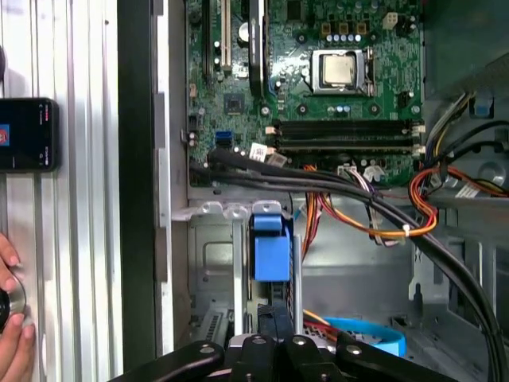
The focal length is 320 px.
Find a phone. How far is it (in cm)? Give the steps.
Location: (29, 119)
Edges: (29, 98), (29, 172)
Size in pixels = 172 - 98 = 74 px
Physical size ≈ 7.9 cm
Distance = focal length × physical size / size in pixels = 320 × 7.9 / 74 = 34.2 cm
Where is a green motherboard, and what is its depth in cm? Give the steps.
Location: (308, 33)
Edges: (188, 81), (421, 81)
Size in pixels = 421 - 188 = 233 px
Physical size ≈ 24.4 cm
Distance = focal length × physical size / size in pixels = 320 × 24.4 / 233 = 33.5 cm
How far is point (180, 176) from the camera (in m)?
0.303
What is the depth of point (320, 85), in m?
0.322
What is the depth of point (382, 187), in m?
0.326
